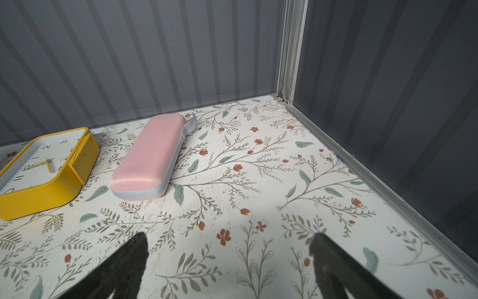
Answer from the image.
> With 200 mm more along my pointing direction, would I still be short of the pale pink case located at column 150, row 157?
A) Yes B) No
B
> Say whether the arm needs to shift left or right to align with the pale pink case located at column 150, row 157.
A) right B) left
B
